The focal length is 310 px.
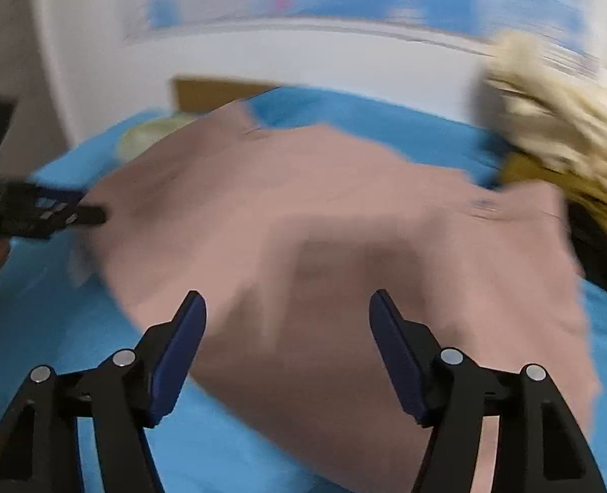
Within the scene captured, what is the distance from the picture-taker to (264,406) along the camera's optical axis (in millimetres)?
144

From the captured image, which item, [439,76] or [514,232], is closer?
[514,232]

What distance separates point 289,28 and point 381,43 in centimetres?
14.5

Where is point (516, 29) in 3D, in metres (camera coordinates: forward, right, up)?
(0.221, 0.245, 0.231)

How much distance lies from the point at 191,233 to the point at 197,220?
0.040 ft

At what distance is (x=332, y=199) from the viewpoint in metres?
0.236

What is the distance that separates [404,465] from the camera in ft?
0.375

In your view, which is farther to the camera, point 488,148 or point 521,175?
point 488,148

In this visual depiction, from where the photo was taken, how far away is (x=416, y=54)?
31.3cm

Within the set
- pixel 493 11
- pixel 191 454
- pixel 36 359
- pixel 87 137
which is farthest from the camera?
pixel 87 137

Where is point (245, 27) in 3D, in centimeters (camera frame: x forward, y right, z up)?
(40.8, -9.1, 35.2)

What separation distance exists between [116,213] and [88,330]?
0.343 ft

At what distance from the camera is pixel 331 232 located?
214mm

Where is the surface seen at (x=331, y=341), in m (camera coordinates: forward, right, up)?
(0.167, 0.015, -0.052)

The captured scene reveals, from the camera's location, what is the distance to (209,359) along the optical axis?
0.161 m

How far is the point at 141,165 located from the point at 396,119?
314 mm

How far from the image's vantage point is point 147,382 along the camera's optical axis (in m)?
0.066

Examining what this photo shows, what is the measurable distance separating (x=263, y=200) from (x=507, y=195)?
208 millimetres

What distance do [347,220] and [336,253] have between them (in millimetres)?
30

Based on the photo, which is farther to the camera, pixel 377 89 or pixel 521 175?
pixel 377 89

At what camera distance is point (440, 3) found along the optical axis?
25.3cm

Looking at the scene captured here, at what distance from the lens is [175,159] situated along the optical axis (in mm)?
299

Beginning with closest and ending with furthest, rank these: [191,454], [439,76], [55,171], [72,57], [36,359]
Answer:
[191,454] → [36,359] → [439,76] → [55,171] → [72,57]
